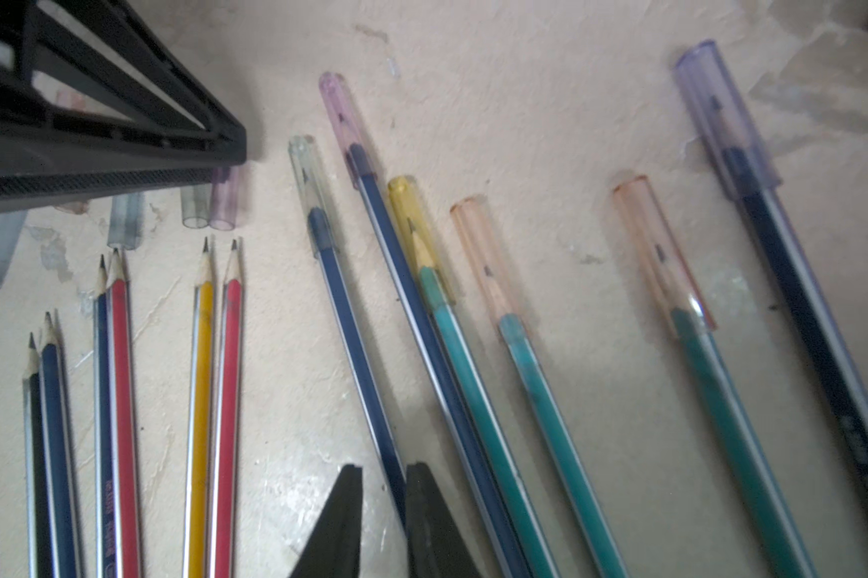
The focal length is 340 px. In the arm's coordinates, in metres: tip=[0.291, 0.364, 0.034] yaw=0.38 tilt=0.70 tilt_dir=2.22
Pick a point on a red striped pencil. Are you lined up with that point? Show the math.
Red striped pencil: at (118, 304)
Spot straight below the gripper: (396, 475)
Offset right in the image ≈ -0.120 m
Offset up in the image ≈ 0.055 m
Image right, in the arm's axes = (cos(yaw), sin(yaw)) = (cos(0.38), sin(0.38)) = (0.929, 0.371)
Image up, in the arm's axes = (-sin(yaw), cos(yaw)) = (-0.371, 0.929)
Move = offset right × image right + offset up × image up = -0.120 × (0.929, 0.371) + 0.055 × (-0.371, 0.929) = (-0.132, 0.007) m
New position = tip + move = (0.291, 0.364) + (-0.132, 0.007) = (0.159, 0.371) m
Length of the move = √((-0.132)² + 0.007²) = 0.132 m
Lined up (within 0.02 m)? 0.132 ≥ 0.02, so no
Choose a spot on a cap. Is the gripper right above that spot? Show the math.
Cap: at (711, 96)
Spot straight below the gripper: (396, 475)
Offset right in the image ≈ 0.101 m
Offset up in the image ≈ 0.109 m
Image right, in the arm's axes = (cos(yaw), sin(yaw)) = (cos(0.38), sin(0.38)) = (0.929, 0.371)
Image up, in the arm's axes = (-sin(yaw), cos(yaw)) = (-0.371, 0.929)
Move = offset right × image right + offset up × image up = 0.101 × (0.929, 0.371) + 0.109 × (-0.371, 0.929) = (0.053, 0.139) m
New position = tip + move = (0.291, 0.364) + (0.053, 0.139) = (0.344, 0.503) m
Length of the move = √(0.053² + 0.139²) = 0.149 m
Lined up (within 0.02 m)? 0.149 ≥ 0.02, so no
